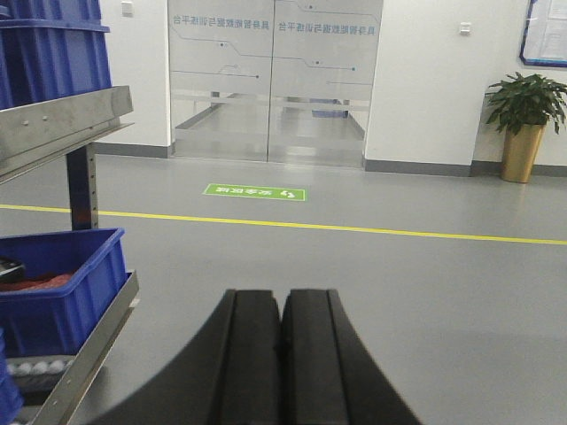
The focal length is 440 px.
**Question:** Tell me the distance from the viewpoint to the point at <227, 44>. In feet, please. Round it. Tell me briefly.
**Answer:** It's roughly 13 ft from the lens.

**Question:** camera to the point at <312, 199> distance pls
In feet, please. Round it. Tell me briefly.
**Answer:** That's 10 ft.

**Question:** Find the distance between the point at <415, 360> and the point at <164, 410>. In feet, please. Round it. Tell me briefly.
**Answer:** Just about 5 ft.

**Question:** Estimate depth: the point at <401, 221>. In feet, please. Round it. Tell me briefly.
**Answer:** The camera is 9 ft from the point at <401, 221>.

